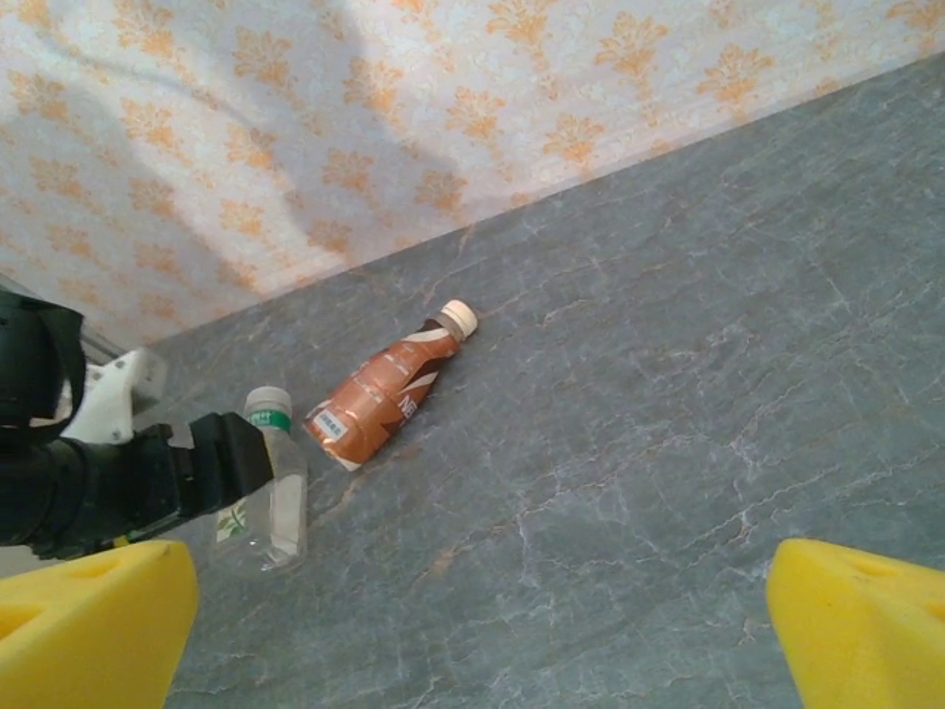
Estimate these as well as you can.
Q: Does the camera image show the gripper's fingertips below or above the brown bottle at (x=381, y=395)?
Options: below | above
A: below
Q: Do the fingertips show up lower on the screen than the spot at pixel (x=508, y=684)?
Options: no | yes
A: no
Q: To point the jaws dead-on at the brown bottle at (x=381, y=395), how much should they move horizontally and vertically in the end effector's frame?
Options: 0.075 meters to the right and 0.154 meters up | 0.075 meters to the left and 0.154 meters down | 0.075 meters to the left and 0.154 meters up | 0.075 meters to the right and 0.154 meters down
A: 0.075 meters to the left and 0.154 meters down
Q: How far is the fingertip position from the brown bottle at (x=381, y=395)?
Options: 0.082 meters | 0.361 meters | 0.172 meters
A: 0.361 meters
